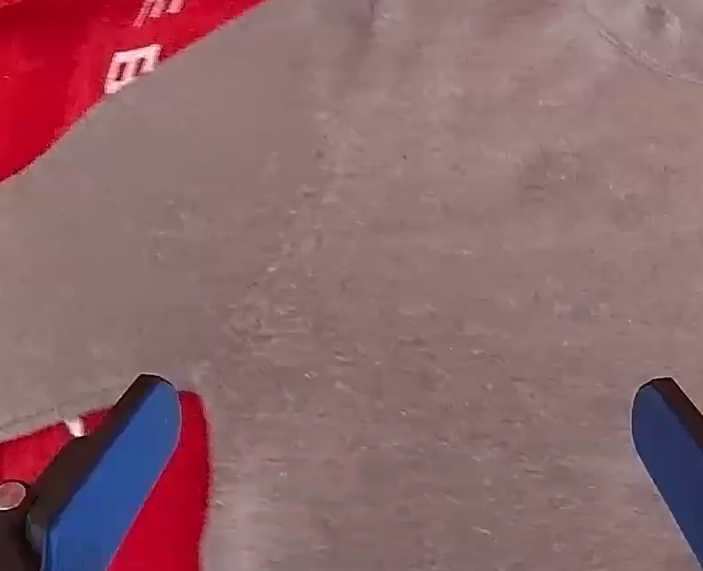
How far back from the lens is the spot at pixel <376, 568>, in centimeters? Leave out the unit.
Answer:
16
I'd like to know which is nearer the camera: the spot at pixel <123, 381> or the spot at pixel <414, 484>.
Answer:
spot at pixel <414, 484>
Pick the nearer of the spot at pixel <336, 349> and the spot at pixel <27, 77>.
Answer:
spot at pixel <336, 349>
